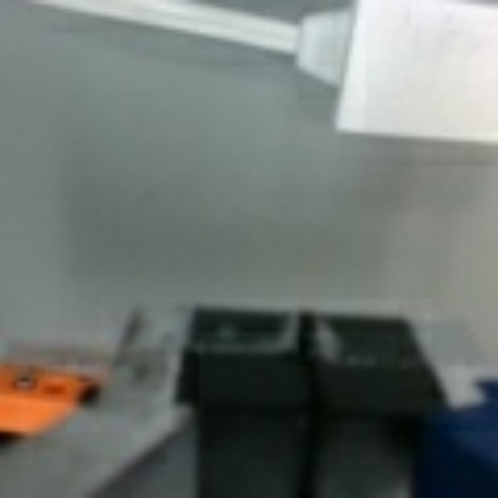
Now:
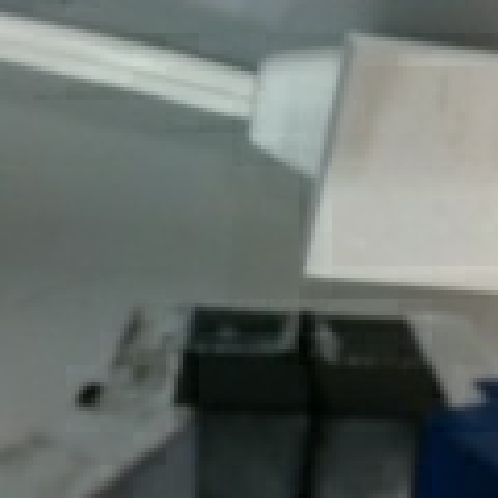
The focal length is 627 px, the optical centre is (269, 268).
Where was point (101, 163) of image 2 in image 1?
[199, 97]
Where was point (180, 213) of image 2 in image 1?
[249, 128]
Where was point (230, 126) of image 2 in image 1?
[281, 67]
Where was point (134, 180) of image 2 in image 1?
[220, 107]
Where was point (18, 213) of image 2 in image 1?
[144, 135]
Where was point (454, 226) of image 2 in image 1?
[421, 96]
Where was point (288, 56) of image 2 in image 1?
[319, 16]
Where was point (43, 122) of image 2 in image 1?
[164, 71]
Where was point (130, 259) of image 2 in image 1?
[215, 163]
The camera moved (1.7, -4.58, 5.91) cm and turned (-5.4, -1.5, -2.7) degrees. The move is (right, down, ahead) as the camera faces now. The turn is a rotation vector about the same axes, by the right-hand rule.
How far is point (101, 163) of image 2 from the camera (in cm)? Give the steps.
Same point in image 1: (199, 97)
Lens distortion: small
Without the rotation = (199, 97) rotated by (5.4, 1.5, 2.7) degrees = (223, 29)
Shift in y = 29 − 163 = -134 px
Pixels from centre = 29 − 268 = -239 px
Depth = (focal length × move down − pixels from centre × move ahead) ÷ shift = (627 × (-4.58) − (-239) × 5.91) ÷ (-134) = (-2871.66 − (-1412.49)) ÷ (-134) = -1459.17 ÷ (-134) = 10.9 cm
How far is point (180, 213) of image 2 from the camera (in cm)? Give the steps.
Same point in image 1: (249, 128)
Lens distortion: small
Without the rotation = (249, 128) rotated by (5.4, 1.5, 2.7) degrees = (273, 64)
Shift in y = 64 − 213 = -149 px
Pixels from centre = 64 − 268 = -204 px
Depth = (focal length × move down − pixels from centre × move ahead) ÷ shift = (627 × (-4.58) − (-204) × 5.91) ÷ (-149) = (-2871.66 − (-1205.64)) ÷ (-149) = -1666.02 ÷ (-149) = 11.2 cm
